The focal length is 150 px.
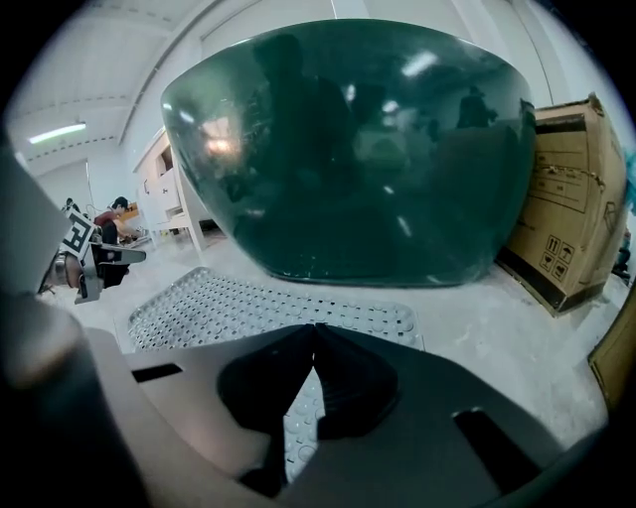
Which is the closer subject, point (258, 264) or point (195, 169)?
point (195, 169)

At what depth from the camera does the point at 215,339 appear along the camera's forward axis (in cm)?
24.7

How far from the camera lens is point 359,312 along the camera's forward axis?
295 millimetres

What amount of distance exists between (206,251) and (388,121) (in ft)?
3.10

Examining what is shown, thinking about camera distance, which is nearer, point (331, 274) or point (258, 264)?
point (331, 274)

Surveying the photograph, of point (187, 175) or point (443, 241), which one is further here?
point (187, 175)

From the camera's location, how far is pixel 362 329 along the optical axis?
0.832ft

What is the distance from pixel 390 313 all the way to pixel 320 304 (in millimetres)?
152

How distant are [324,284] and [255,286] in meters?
0.20

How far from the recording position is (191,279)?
1.406ft

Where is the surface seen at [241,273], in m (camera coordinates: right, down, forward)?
(-0.266, 0.076, 0.486)

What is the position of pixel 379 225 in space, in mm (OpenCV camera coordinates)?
(115, -49, 272)

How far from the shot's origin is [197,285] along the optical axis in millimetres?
427

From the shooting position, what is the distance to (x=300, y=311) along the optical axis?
31.6cm

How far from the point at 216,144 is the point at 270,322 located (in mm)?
397

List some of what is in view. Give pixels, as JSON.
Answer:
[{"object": "box", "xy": [576, 199]}]

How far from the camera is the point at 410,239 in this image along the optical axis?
0.892 ft

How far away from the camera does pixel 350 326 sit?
10.38 inches
